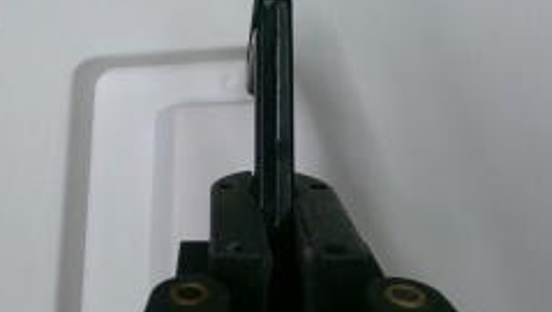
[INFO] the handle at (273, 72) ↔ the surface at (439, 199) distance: 0.052 m
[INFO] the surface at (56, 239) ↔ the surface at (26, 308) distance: 0.019 m
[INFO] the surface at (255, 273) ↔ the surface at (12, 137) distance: 0.093 m
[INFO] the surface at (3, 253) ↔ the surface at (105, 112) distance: 0.046 m
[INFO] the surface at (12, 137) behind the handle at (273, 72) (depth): 0.042 m
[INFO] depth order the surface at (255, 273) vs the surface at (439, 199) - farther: The surface at (439, 199)
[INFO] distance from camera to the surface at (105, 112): 0.137 m
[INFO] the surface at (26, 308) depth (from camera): 0.119 m
